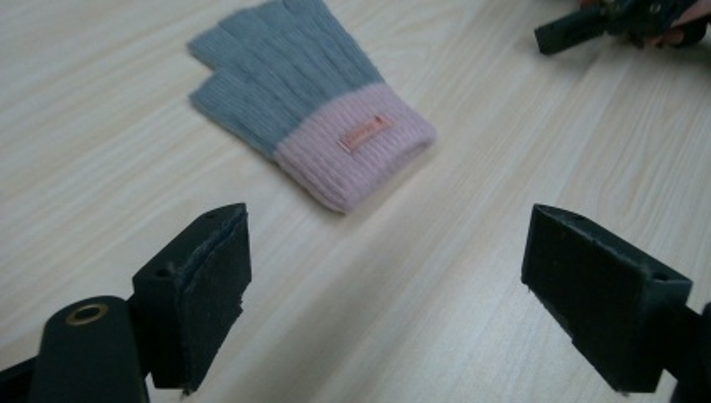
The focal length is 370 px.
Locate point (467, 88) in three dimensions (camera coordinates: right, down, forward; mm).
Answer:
(76, -78, 248)

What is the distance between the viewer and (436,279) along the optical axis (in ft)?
0.600

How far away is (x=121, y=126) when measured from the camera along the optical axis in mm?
197

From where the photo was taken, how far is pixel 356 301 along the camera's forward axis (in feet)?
0.566

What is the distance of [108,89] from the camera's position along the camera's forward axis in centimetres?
20.7

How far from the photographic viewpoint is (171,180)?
186 millimetres

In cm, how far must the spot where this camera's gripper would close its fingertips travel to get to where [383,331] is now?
7.6

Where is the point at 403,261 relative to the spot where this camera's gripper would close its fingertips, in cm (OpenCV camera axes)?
(1.5, 2.3, 7.1)

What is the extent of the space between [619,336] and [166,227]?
17.8cm

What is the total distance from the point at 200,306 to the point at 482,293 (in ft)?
0.495

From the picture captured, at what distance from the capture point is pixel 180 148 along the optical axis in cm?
19.5

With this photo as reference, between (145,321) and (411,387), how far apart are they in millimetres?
130

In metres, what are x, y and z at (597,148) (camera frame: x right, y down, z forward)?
(0.160, -0.035, 0.239)

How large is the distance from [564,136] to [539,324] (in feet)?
0.424

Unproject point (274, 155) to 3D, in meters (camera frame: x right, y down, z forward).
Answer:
(-0.043, -0.024, 0.191)

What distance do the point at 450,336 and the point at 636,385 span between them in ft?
0.363

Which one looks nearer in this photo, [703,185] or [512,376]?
[512,376]

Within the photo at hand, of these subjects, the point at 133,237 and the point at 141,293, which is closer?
the point at 141,293

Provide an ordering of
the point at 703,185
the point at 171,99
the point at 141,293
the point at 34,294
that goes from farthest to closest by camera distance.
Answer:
the point at 703,185, the point at 171,99, the point at 34,294, the point at 141,293

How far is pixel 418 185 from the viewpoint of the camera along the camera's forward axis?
0.206 m

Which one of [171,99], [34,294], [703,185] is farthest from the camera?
[703,185]

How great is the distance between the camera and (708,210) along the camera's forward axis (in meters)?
0.229

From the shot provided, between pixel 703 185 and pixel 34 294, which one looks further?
pixel 703 185

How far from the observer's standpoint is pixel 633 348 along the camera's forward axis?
0.064 meters

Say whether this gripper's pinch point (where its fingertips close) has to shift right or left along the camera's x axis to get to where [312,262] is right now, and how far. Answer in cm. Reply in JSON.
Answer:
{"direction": "left", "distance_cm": 3.1}

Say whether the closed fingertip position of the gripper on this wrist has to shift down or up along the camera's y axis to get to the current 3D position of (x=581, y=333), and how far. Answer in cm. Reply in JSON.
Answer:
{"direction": "down", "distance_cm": 2.0}

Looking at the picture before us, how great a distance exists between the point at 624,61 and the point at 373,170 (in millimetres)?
250
